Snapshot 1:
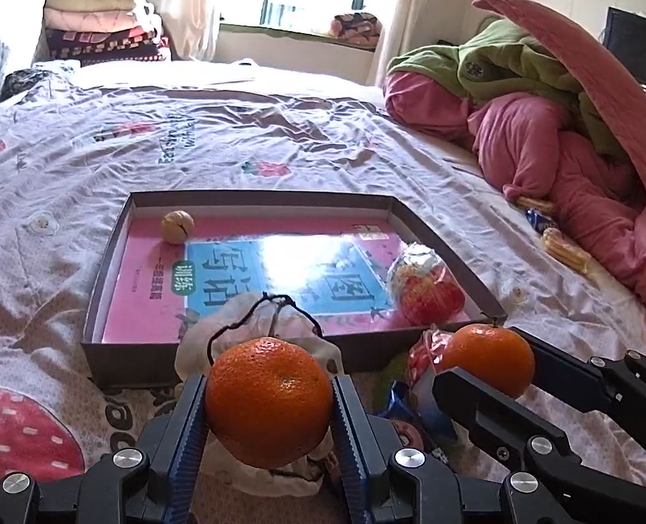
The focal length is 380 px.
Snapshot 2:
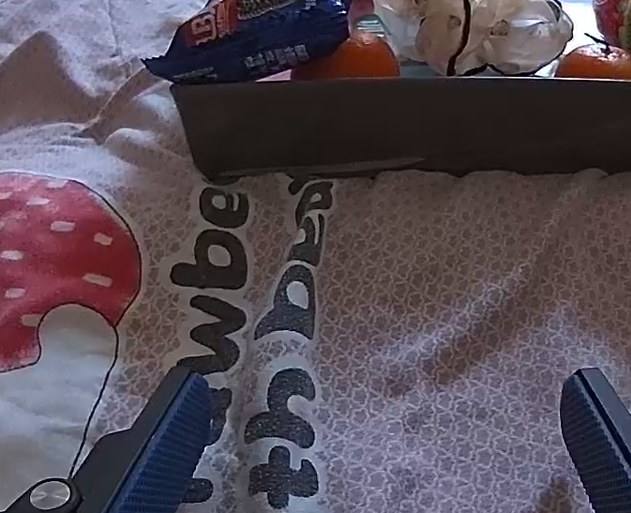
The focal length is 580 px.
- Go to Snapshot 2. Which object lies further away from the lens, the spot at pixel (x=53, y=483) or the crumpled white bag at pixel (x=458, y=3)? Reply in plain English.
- Of the spot at pixel (x=53, y=483) and the crumpled white bag at pixel (x=458, y=3), the camera is farther from the crumpled white bag at pixel (x=458, y=3).
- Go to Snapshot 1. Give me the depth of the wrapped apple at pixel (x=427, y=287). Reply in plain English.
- Looking through the camera, the wrapped apple at pixel (x=427, y=287) is about 26 centimetres away.
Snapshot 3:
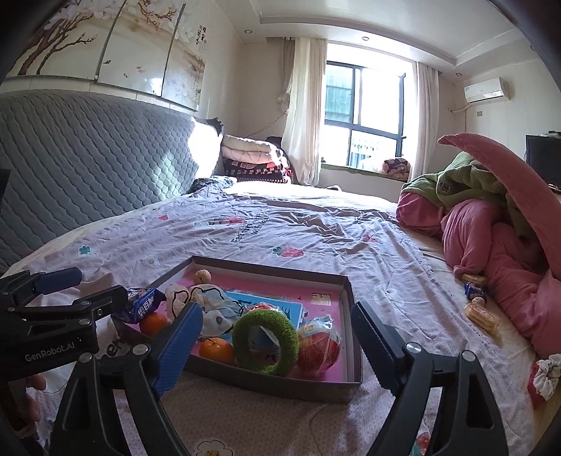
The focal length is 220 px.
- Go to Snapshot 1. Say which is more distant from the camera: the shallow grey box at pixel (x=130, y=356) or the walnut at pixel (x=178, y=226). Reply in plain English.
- Of the shallow grey box at pixel (x=130, y=356) and the walnut at pixel (x=178, y=226), the camera is farther from the walnut.
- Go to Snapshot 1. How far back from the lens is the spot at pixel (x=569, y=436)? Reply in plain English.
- In camera coordinates, the spot at pixel (x=569, y=436) has a depth of 22 centimetres.
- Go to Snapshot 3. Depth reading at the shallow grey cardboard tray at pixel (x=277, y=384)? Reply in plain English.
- The distance from the camera to the shallow grey cardboard tray at pixel (x=277, y=384) is 17 centimetres.
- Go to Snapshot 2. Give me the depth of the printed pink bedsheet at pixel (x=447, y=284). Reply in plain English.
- From the lens, the printed pink bedsheet at pixel (x=447, y=284) is about 16 centimetres away.
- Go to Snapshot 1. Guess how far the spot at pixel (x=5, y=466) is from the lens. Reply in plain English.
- Measured from the camera, the spot at pixel (x=5, y=466) is 12 centimetres away.
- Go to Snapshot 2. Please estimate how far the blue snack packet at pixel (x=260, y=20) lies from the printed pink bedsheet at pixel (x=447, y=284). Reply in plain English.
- Measured point to point, the blue snack packet at pixel (x=260, y=20) and the printed pink bedsheet at pixel (x=447, y=284) are 10 centimetres apart.
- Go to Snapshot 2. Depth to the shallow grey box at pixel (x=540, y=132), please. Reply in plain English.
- The z-distance from the camera to the shallow grey box at pixel (x=540, y=132) is 18 centimetres.
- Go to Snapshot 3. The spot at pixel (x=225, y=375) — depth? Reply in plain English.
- In camera coordinates, the spot at pixel (x=225, y=375) has a depth of 18 centimetres.
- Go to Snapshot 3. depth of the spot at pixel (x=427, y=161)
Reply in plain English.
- As far as I can tell, the spot at pixel (x=427, y=161) is 223 centimetres from the camera.
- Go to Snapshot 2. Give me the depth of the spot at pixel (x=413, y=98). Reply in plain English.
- The camera sees the spot at pixel (x=413, y=98) at a depth of 17 centimetres.
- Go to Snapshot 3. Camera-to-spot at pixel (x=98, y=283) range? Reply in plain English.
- From where the picture was taken, the spot at pixel (x=98, y=283) is about 29 centimetres away.
